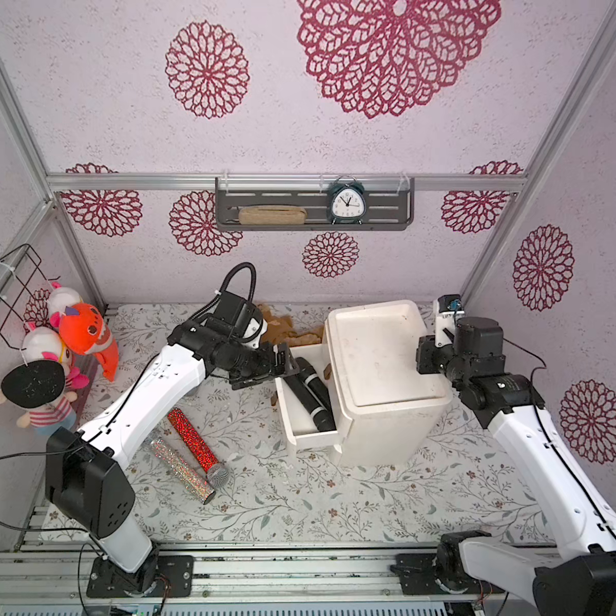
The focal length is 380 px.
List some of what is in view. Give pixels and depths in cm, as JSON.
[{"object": "rainbow rhinestone microphone", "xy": [185, 474], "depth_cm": 85.6}, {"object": "green alarm clock on shelf", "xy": [347, 200], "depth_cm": 91.8}, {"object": "aluminium base rail", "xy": [227, 578], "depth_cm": 76.4}, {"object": "pink white plush doll", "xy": [49, 343], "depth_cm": 87.0}, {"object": "tan pouch on shelf", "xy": [247, 215], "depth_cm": 90.4}, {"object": "black haired doll plush", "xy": [39, 386], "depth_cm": 78.3}]
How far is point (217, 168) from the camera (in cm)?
93.5
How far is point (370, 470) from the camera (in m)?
0.90
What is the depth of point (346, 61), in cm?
77.3
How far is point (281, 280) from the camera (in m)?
1.22
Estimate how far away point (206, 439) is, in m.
0.95
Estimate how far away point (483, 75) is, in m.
0.80
